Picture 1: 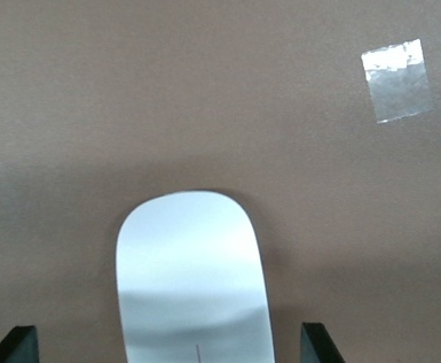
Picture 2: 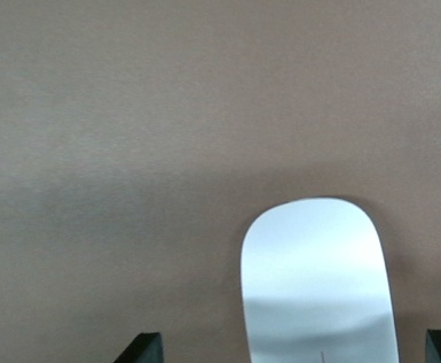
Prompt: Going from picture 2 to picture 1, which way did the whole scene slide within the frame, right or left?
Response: left

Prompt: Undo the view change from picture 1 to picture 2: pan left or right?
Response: right

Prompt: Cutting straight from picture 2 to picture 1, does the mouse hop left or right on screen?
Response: left

